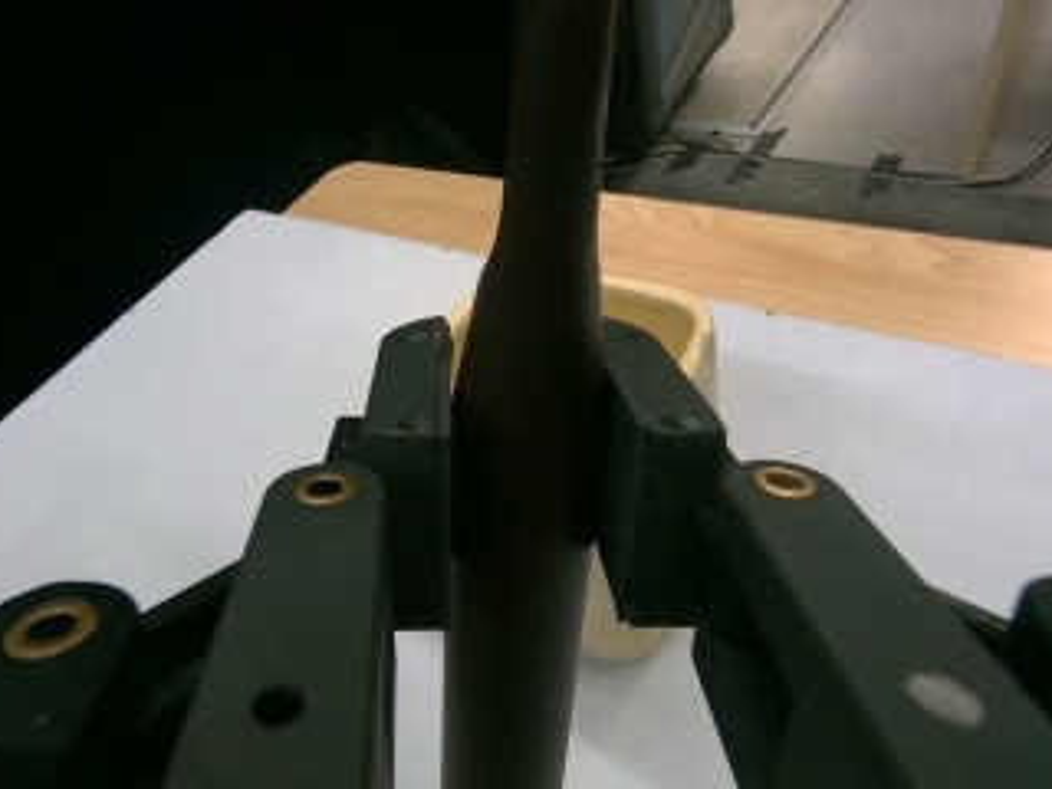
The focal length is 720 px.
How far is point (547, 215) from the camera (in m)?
0.080
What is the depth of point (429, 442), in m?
0.077
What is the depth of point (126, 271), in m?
1.071
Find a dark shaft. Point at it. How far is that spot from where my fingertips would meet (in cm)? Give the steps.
Where the fingertips would meet: at (518, 435), depth: about 11.2 cm
Dark shaft: at (527, 392), depth: about 8.5 cm
Ahead = object depth - fingertip depth = 8.5 - 11.2 = -2.7 cm
Right of the fingertips: about -0.1 cm
Down from the fingertips: about -0.7 cm
Distance = sqrt(ahead^2 + right^2 + down^2) = sqrt((-2.7)^2 + (-0.1)^2 + (-0.7)^2) = 2.8 cm
